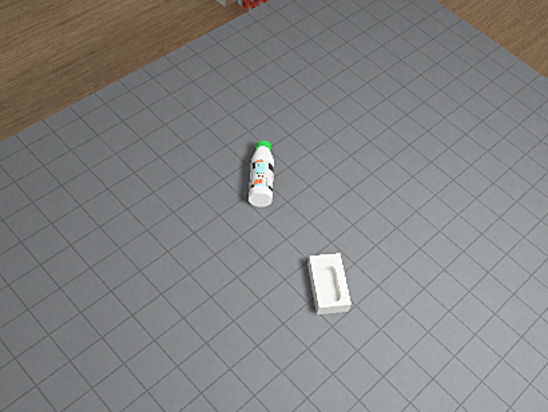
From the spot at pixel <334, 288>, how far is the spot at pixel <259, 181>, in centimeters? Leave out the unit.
23.8
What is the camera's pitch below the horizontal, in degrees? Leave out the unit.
55
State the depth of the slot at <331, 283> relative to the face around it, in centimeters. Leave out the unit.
1.7
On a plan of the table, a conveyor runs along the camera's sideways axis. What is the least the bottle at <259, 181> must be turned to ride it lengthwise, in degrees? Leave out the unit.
88
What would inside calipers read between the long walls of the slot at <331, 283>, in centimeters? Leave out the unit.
2.3
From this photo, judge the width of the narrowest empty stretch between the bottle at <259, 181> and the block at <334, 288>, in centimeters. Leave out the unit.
13.3
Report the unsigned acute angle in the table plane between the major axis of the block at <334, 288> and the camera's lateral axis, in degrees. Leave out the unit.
82
